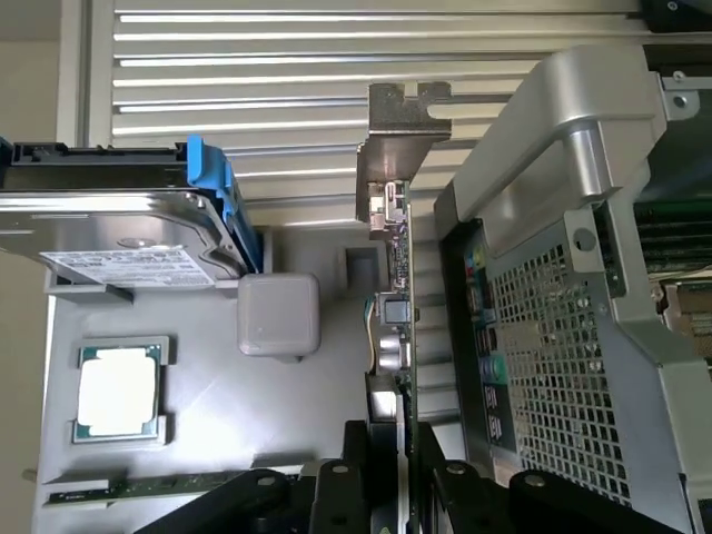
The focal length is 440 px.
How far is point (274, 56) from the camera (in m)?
0.34
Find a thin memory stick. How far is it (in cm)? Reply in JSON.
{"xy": [134, 487], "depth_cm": 24.4}
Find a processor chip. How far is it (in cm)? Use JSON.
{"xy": [118, 389], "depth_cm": 25.4}
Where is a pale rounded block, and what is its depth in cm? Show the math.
Location: (278, 315)
Edges: (278, 274), (278, 358)
Size in pixels = 358 − 274 = 84 px
Actual size ≈ 2.9 cm
Distance from the camera = focal length × actual size / size in pixels = 440 × 2.9 / 84 = 15.2 cm
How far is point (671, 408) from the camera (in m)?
0.13
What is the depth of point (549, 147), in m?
0.18
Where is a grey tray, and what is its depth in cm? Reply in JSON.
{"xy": [201, 444], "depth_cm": 26.4}
